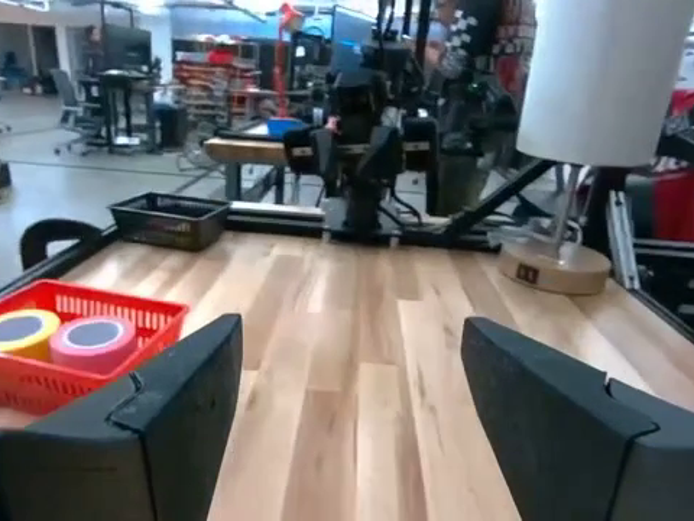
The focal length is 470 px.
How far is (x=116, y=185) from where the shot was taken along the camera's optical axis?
4.21 metres

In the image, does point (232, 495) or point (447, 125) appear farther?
point (447, 125)

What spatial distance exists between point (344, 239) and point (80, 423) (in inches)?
28.15

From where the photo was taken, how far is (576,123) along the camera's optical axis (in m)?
0.57

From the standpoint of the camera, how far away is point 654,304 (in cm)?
59.5

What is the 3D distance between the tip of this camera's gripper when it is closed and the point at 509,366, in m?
0.04

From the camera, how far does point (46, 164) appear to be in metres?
4.71

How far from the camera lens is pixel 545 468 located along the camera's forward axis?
76 mm

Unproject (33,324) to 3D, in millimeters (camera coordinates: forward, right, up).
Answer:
(353, -248, -51)

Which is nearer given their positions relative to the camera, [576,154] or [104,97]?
[576,154]

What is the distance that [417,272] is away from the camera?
665mm

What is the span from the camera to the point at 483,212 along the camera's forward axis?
2.478ft

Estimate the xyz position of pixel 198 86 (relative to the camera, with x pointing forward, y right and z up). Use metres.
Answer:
(4.120, -1.332, 1.561)

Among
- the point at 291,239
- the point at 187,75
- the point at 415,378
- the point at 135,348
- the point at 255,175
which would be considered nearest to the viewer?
the point at 135,348

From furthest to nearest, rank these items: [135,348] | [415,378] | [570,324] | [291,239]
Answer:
[291,239] > [570,324] > [415,378] > [135,348]

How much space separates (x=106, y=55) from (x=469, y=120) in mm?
3948

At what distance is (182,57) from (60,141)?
6.595 ft

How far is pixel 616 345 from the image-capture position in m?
0.51

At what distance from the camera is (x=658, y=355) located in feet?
1.62

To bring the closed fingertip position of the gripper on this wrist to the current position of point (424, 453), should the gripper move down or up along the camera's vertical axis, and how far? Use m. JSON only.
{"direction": "down", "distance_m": 0.117}

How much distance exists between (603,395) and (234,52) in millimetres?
4330

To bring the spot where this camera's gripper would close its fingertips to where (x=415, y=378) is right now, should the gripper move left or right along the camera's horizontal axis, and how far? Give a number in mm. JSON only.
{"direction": "right", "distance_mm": 58}

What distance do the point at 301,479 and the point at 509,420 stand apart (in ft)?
0.82

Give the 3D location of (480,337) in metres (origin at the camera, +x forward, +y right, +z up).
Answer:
(0.097, 0.027, -0.016)

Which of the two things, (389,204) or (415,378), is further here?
(389,204)

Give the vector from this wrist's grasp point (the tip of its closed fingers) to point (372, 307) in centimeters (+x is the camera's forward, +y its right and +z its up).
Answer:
(44.4, 2.6, -3.5)

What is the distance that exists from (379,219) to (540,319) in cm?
30.9
